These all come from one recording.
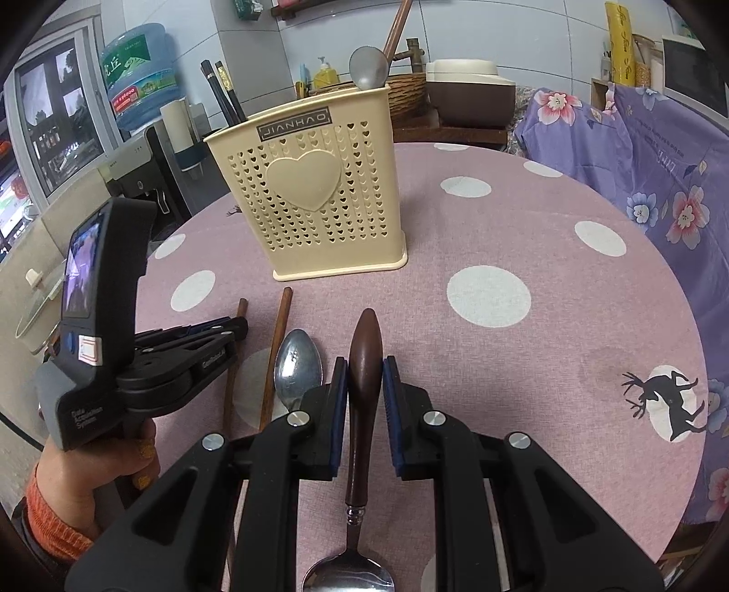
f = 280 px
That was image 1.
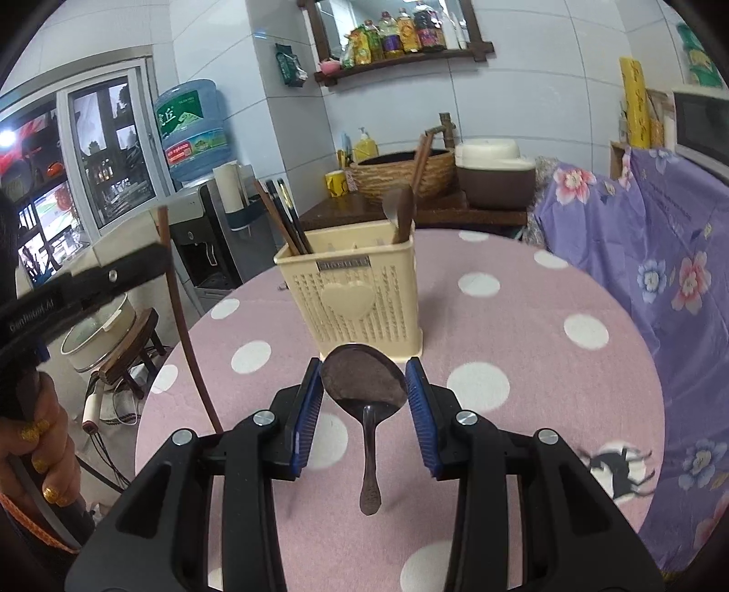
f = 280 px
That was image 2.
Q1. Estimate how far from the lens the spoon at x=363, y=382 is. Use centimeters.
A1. roughly 11.9 cm

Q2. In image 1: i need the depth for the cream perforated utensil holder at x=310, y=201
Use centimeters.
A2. roughly 20.4 cm

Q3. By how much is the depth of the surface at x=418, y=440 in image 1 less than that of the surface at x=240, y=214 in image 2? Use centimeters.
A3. 78.2 cm

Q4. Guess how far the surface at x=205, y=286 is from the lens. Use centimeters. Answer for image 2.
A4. roughly 104.9 cm

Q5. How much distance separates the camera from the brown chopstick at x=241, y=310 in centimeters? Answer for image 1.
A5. roughly 24.8 cm

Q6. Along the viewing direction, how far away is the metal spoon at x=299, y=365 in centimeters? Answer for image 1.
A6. roughly 17.6 cm

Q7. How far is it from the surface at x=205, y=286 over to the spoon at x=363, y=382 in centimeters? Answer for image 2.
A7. roughly 115.1 cm

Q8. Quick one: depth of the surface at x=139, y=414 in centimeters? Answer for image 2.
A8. roughly 46.7 cm

